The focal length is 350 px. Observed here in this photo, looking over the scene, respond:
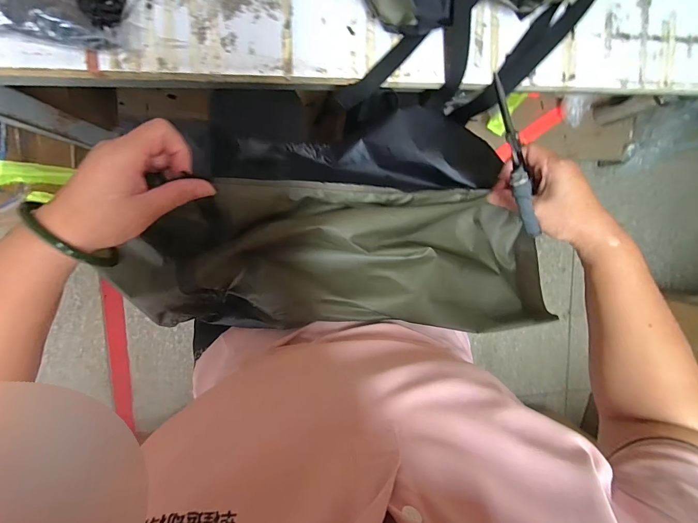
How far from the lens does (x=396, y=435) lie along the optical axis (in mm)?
224

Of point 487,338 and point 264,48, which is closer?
point 264,48

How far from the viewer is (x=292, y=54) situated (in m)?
0.363

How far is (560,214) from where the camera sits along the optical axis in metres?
0.353

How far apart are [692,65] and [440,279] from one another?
0.408 metres

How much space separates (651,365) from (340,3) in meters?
0.463

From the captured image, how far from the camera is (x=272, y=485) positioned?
0.201 metres

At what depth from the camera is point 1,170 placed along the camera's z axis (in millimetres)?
546

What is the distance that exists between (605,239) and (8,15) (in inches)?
22.89

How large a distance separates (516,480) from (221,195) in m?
0.301

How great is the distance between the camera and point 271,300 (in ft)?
1.164

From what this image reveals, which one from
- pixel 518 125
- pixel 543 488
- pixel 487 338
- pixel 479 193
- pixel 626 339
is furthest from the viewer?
pixel 487 338

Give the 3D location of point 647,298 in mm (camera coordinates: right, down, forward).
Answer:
(281, 35, 327)

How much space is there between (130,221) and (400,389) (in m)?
0.240

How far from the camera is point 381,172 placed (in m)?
0.450

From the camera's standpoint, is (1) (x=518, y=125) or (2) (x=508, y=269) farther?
(1) (x=518, y=125)

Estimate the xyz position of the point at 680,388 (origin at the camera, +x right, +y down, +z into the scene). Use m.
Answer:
(0.291, 0.112, 0.305)

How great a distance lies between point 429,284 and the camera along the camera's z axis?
0.373 metres

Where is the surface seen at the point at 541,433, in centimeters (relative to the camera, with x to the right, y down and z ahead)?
(12.2, 10.9, 22.0)

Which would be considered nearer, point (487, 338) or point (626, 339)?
point (626, 339)

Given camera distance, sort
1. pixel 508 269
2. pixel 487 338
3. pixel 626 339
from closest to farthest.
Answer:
pixel 626 339, pixel 508 269, pixel 487 338

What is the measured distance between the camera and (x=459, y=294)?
39.6 cm

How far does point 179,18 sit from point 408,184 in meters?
0.302
